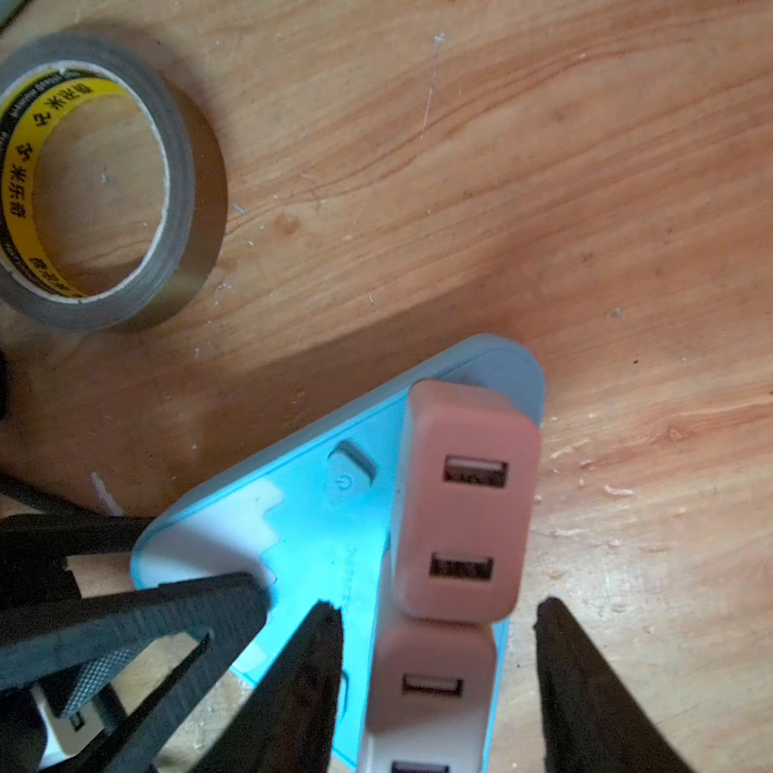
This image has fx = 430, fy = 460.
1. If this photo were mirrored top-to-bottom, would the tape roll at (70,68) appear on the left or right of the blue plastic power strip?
left
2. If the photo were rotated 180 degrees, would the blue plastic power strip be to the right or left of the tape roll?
left
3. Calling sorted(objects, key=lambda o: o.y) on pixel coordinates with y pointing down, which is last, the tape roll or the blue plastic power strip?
the blue plastic power strip
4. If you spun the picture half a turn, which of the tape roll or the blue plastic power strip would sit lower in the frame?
the tape roll
